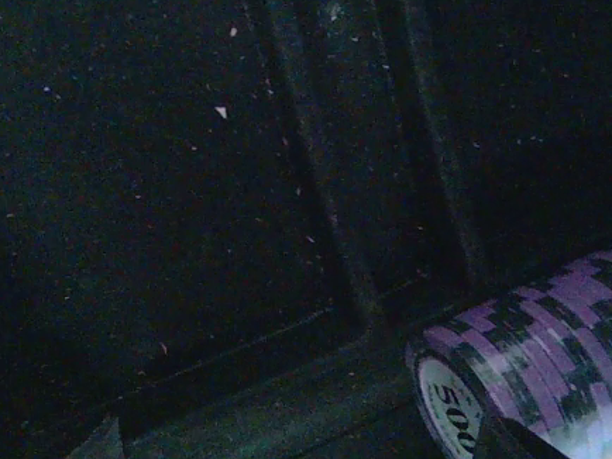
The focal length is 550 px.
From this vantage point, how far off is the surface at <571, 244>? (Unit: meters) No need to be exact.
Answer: 0.12 m.
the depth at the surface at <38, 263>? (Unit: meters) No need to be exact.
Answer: 0.09 m.
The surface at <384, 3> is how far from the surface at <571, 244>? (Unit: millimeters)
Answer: 65 mm.
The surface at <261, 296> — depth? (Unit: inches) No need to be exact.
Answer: 4 in.
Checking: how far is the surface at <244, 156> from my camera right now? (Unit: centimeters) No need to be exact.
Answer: 10 cm.
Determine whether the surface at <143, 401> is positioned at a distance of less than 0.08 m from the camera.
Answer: No.
